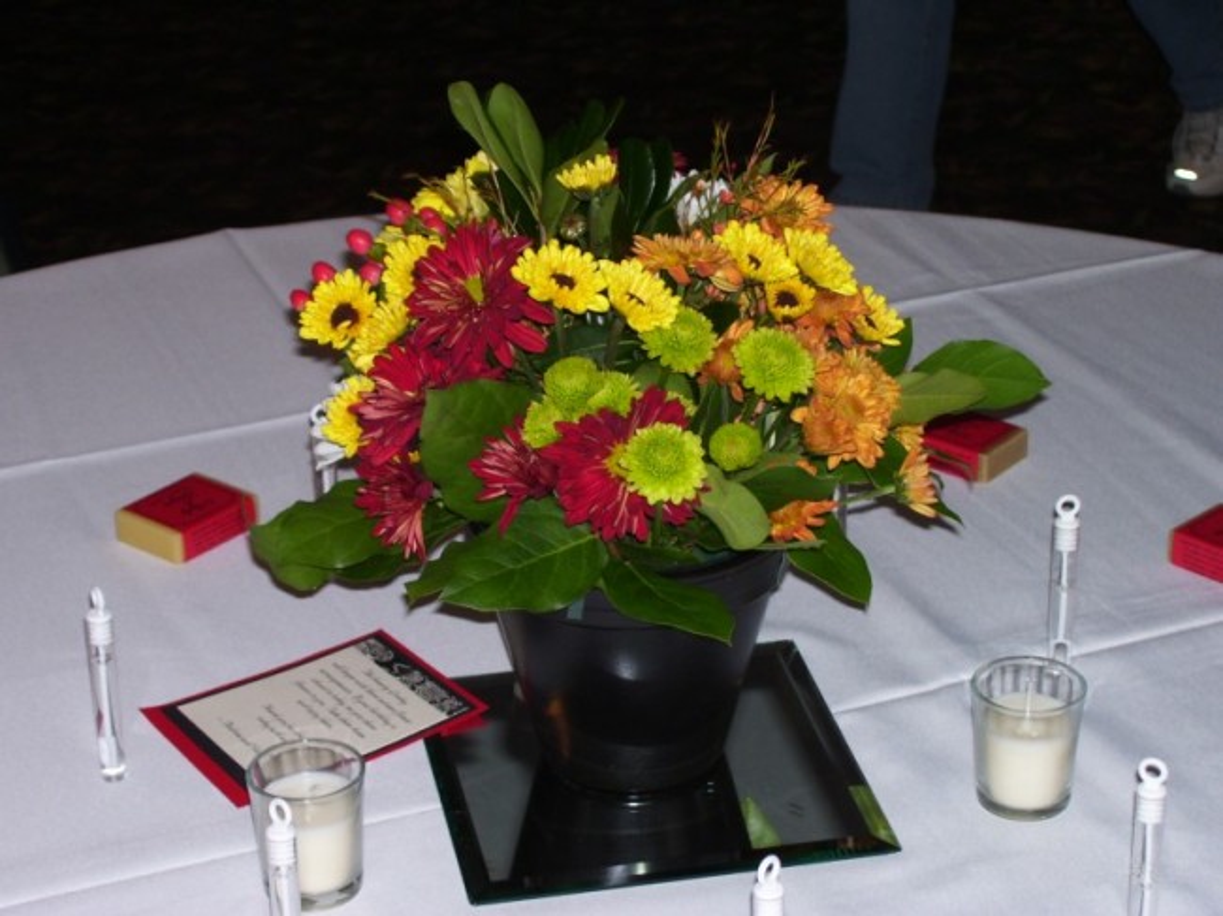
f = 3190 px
| the glass votive holder seen at (1026, 734) camera depth (m) | 1.50 |
| depth reading for the flower arrangement seen at (608, 382) (m) | 1.40 |
| range the flower arrangement seen at (608, 382) to the glass votive holder seen at (1026, 734) (m) | 0.28 |
| the red favor box seen at (185, 518) depth value (m) | 1.75 |
